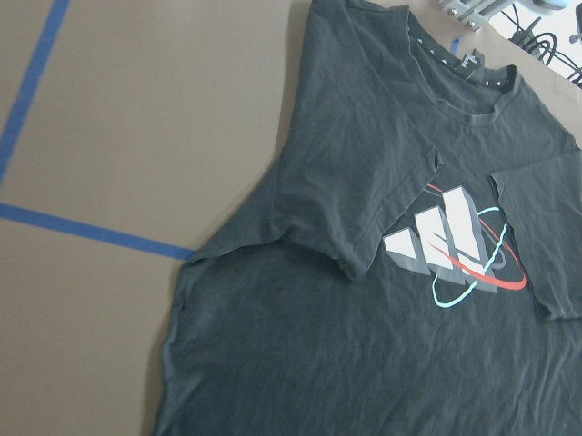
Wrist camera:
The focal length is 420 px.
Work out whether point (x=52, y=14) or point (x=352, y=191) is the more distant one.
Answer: Point (x=352, y=191)
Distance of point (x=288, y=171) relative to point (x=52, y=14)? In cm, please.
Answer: 21.7cm
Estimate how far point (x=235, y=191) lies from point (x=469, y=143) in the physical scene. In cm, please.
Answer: 30.5cm
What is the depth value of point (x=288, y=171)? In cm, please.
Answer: 37.6cm
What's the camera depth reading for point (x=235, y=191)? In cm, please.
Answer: 35.7cm
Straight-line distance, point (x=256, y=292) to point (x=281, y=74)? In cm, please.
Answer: 20.6cm
